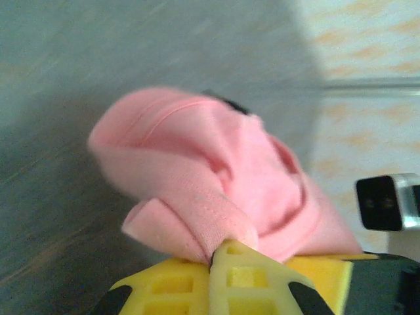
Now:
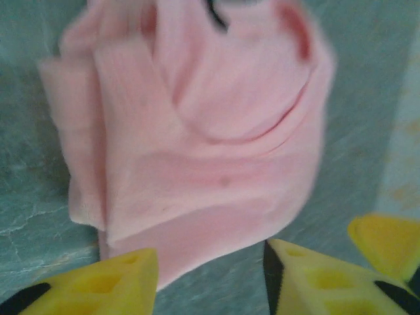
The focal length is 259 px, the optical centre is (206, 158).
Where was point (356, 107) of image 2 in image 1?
hidden
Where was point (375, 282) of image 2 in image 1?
on the gripper
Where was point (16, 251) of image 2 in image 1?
out of view
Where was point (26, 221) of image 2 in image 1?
out of view
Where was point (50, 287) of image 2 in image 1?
on the gripper
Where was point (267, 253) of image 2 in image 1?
on the gripper
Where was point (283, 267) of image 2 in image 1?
on the gripper
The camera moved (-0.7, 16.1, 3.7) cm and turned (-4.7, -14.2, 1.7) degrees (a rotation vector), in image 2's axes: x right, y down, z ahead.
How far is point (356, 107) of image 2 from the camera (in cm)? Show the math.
In image 1: hidden, so can't triangulate
Depth by eye ≈ 36.9 cm
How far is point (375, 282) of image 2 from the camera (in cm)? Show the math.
In image 1: it moves with the camera, so can't triangulate
Depth by eye ≈ 6.5 cm
